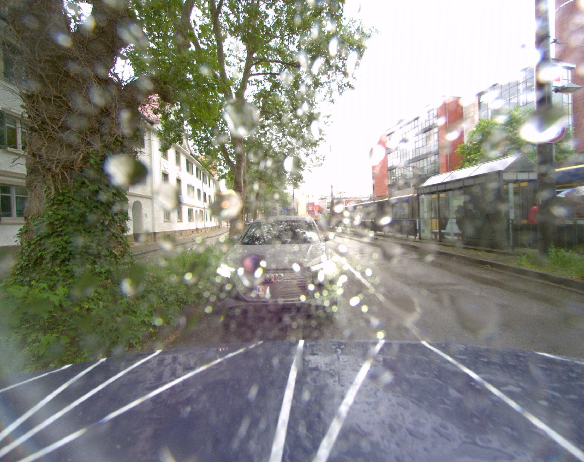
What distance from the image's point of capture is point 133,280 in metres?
3.73

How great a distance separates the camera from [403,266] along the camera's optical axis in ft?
25.1

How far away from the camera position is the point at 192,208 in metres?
29.9

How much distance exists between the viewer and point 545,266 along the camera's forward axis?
5488mm

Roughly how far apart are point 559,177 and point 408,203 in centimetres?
883

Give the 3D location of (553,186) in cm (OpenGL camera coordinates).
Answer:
(927, 157, -797)

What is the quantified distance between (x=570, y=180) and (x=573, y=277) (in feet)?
16.6

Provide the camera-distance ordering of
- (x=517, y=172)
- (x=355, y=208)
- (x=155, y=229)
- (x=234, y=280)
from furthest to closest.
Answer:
1. (x=355, y=208)
2. (x=155, y=229)
3. (x=517, y=172)
4. (x=234, y=280)

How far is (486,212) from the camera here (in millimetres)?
7833

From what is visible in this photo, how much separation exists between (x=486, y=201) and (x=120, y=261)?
10.2 meters

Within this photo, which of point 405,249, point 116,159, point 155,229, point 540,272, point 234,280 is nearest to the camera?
point 234,280

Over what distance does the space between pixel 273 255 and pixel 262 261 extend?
0.29 meters

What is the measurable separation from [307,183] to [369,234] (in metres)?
8.02

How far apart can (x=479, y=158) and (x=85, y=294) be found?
35397mm

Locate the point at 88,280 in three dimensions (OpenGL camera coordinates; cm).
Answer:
(-255, -61, -314)

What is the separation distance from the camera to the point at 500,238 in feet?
24.4

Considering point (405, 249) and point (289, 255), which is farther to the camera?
point (405, 249)

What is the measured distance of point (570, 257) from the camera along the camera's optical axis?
16.6 feet

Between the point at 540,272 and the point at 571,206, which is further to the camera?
the point at 571,206

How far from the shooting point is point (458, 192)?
10867 mm

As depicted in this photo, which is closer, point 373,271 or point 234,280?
point 234,280

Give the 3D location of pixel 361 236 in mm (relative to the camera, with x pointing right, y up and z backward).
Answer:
(5325, -413, -17823)

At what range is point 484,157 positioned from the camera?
23.8 meters
